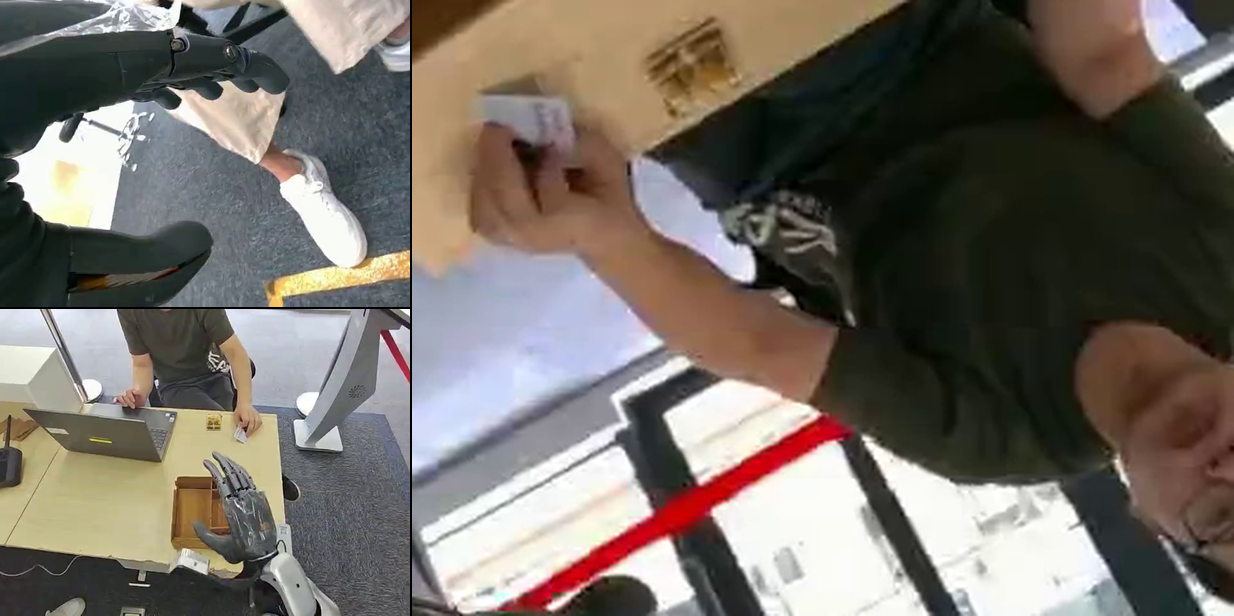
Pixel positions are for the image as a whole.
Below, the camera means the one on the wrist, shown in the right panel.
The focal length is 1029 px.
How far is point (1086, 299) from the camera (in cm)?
97.3
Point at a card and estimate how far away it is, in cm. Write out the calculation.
Position in the image: (524, 119)
Edges: (491, 123), (574, 123)
Apparent size = 574 - 491 = 83 px
Real size ≈ 5.3 cm
Depth = focal length × real size / apparent size = 1029 × 5.3 / 83 = 65.7 cm
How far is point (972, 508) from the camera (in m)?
3.63
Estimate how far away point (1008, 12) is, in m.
1.11
